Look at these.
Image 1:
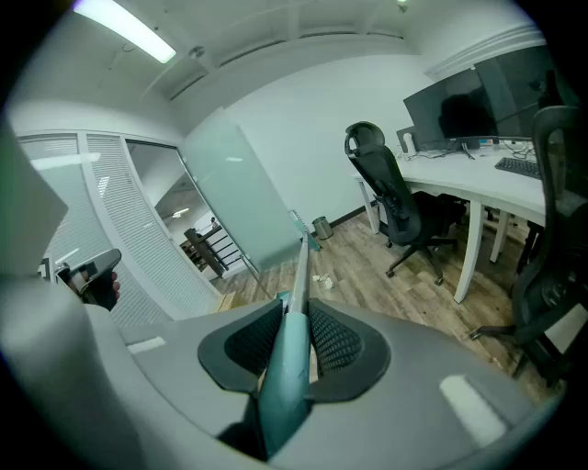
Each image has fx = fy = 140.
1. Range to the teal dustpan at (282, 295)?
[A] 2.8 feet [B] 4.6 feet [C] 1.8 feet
B
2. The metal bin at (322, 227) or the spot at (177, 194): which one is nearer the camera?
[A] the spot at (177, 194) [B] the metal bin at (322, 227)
B
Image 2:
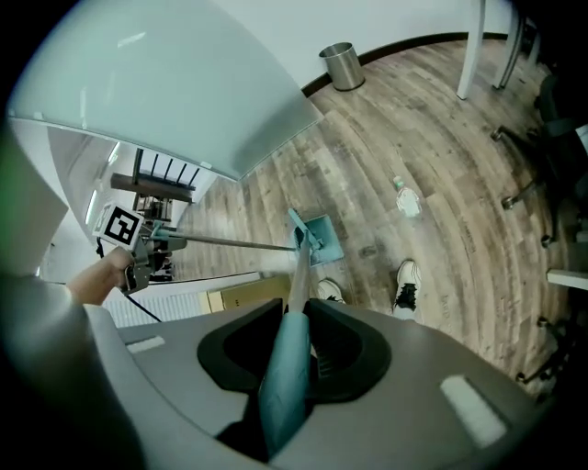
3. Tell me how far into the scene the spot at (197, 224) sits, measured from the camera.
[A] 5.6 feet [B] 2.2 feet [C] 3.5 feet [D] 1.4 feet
A
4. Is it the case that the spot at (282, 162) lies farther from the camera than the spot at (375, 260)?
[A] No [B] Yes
B
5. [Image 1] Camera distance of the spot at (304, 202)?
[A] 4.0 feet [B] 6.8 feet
B
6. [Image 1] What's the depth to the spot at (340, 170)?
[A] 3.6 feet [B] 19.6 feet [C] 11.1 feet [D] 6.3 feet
D
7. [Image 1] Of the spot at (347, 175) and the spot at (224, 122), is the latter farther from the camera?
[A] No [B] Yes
A
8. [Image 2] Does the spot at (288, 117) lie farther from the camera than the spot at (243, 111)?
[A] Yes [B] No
A
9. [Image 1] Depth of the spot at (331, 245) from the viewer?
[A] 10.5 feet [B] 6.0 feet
B
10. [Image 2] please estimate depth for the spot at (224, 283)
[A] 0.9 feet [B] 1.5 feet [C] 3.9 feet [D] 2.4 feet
D
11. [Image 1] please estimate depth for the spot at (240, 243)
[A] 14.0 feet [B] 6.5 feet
B
